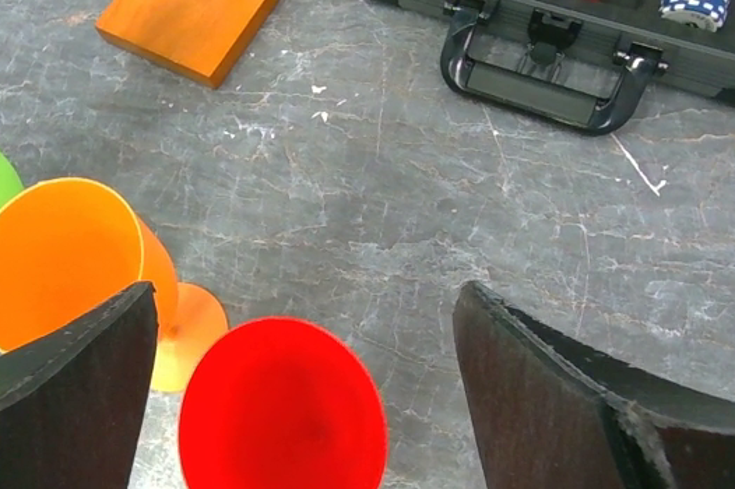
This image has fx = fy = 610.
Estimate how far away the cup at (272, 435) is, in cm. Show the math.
Physical size: about 7.9 cm
Edge pixels: (179, 435), (386, 435)
Apparent size = 386 - 179 = 207 px
Distance = focal length * physical size / apparent size = 610 * 7.9 / 207 = 23.3 cm
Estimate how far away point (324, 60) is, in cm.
48.1
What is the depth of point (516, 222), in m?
0.416
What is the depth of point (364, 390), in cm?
23.6
